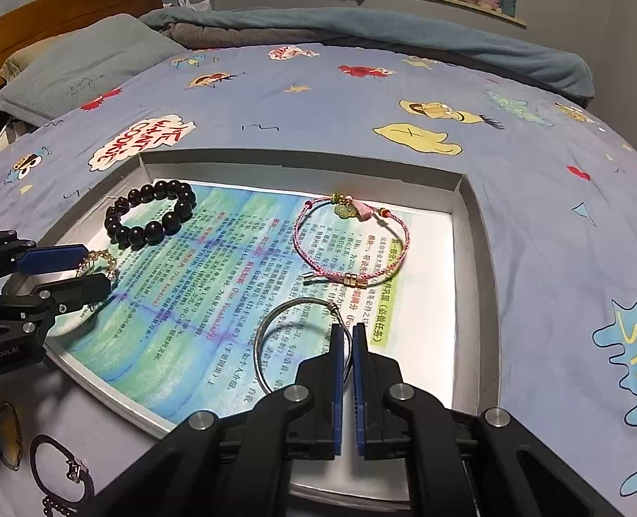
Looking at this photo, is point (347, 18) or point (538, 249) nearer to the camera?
point (538, 249)

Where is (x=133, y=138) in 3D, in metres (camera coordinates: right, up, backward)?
(-0.269, 0.170, -0.350)

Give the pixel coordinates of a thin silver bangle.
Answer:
(269,331)

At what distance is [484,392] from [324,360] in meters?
0.06

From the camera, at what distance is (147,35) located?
799 mm

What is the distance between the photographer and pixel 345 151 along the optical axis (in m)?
0.28

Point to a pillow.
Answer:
(82, 66)

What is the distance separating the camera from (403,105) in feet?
1.30

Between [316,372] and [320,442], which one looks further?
[316,372]

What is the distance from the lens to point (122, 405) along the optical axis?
89 millimetres

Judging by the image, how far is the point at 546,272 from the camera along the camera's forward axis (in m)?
0.16

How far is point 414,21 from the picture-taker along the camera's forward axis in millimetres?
770

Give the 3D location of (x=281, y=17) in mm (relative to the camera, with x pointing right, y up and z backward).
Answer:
(-155, 869, -834)

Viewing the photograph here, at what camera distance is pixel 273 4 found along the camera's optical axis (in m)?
1.62

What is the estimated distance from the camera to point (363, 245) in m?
0.19

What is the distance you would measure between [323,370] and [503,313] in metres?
0.12

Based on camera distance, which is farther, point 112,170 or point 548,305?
point 112,170

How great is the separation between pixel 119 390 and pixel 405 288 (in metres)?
0.17

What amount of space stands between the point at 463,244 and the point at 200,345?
15.8 centimetres
